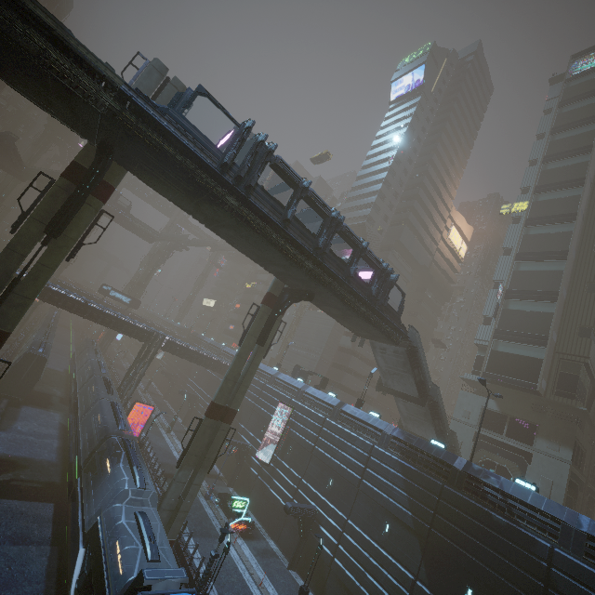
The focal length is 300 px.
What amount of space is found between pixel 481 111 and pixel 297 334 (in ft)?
231

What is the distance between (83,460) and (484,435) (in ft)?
138

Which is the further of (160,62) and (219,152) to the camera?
(160,62)

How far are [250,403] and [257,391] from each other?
5.76ft

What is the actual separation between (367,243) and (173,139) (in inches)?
509

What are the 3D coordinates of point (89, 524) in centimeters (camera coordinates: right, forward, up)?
(-1222, 1750, -1337)

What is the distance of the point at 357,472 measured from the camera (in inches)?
996

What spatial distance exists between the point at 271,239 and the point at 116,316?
90.1 ft

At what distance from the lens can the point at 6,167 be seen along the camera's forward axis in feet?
181

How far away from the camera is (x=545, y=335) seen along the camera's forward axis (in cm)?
3528

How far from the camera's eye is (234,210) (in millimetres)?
15438

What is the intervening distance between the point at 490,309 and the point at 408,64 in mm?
60988

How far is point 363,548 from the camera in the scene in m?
22.2

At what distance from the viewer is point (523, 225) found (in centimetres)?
4319

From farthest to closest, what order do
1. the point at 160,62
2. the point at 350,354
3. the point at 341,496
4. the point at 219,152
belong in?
the point at 350,354 → the point at 341,496 → the point at 160,62 → the point at 219,152

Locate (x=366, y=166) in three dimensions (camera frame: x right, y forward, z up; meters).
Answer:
(15.26, 65.56, 28.79)

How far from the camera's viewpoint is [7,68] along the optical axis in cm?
1204

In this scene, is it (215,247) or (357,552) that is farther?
(215,247)

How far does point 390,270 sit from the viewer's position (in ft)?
72.5

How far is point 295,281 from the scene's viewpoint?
2128cm

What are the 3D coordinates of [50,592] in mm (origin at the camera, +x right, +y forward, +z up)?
(-12938, 15594, -15472)

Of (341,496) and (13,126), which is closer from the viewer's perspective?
(341,496)

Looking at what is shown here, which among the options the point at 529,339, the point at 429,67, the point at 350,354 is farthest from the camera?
the point at 429,67
